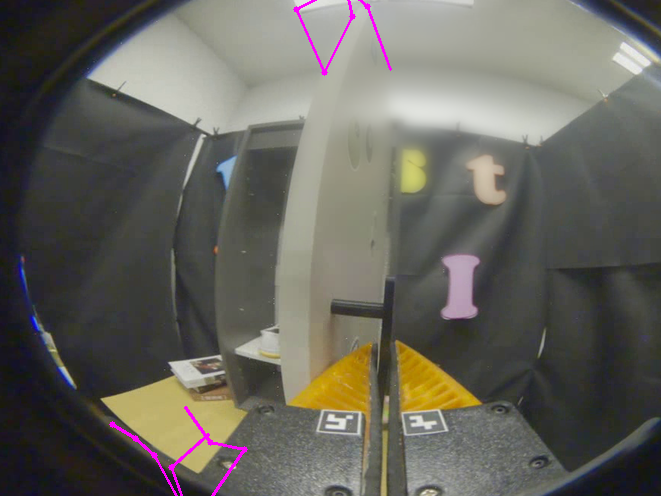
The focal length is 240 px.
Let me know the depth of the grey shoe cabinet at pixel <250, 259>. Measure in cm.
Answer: about 66.1 centimetres
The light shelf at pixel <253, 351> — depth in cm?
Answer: about 56.0 centimetres
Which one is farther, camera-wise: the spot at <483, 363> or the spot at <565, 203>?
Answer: the spot at <483, 363>
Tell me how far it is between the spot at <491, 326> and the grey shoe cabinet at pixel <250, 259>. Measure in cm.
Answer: about 97.0 centimetres
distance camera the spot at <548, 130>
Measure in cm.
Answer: about 108.9 centimetres
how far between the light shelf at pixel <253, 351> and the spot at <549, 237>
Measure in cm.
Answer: about 120.5 centimetres
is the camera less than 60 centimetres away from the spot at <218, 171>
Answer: no
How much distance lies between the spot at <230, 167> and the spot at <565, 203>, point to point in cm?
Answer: about 162.0 centimetres
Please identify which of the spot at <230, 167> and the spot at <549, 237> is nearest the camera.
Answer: the spot at <549, 237>
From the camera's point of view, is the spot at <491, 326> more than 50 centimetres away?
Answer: yes
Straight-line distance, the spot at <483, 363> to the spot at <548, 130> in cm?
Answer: about 198.1 centimetres
